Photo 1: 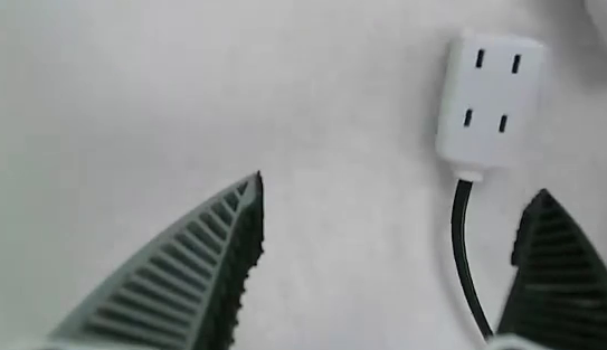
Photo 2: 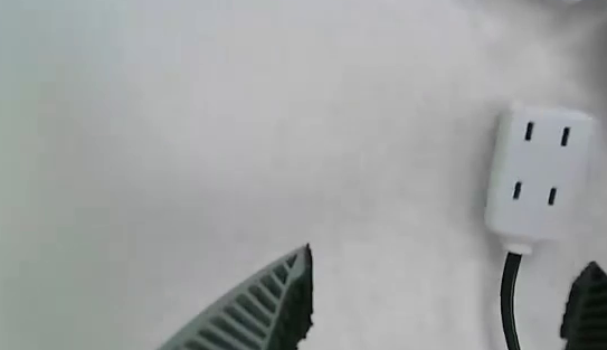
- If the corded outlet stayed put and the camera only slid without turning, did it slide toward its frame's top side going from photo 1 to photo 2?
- yes
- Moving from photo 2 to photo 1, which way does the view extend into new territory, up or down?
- down
